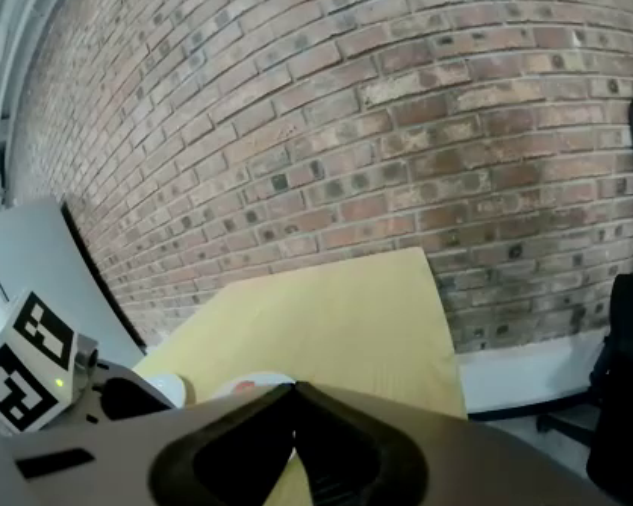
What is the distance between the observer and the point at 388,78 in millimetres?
417

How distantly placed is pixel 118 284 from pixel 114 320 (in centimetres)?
26.8

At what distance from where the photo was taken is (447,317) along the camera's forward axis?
595 mm

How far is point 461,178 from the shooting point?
1.502 ft

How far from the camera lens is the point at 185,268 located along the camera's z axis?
801 mm

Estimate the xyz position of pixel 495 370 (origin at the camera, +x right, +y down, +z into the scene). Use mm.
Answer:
(594, 366, 594)

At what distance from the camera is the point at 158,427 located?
5.2cm

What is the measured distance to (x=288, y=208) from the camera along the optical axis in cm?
59.6

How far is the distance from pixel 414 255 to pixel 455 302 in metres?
0.22

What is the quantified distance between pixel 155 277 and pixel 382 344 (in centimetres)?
102.3

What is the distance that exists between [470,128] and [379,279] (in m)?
0.38

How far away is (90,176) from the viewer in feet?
2.50

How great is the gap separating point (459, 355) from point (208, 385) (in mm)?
721

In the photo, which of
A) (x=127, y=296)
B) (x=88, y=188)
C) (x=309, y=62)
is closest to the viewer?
(x=309, y=62)

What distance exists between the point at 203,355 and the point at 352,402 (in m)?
0.39

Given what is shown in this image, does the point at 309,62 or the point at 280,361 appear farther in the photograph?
the point at 309,62

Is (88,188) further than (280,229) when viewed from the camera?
Yes

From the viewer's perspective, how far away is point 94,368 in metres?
0.14

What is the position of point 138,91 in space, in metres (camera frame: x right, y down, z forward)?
(-0.573, -0.556, 0.546)

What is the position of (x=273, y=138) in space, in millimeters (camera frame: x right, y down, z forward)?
(-102, -284, 529)

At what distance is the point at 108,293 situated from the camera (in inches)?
44.76

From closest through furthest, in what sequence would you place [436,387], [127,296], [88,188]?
[436,387] → [88,188] → [127,296]

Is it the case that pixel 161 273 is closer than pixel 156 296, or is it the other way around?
pixel 161 273
